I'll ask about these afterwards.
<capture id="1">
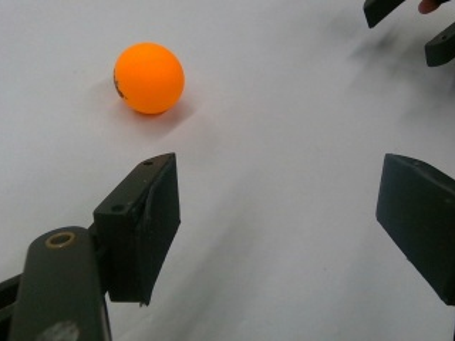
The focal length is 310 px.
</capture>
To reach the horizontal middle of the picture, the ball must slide right.
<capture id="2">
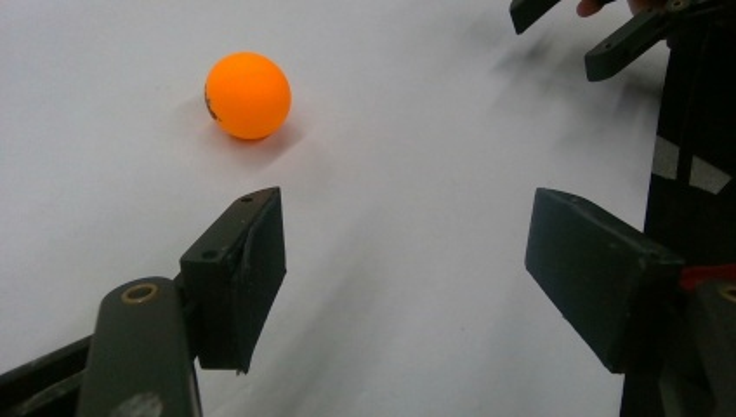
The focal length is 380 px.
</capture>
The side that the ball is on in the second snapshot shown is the left.
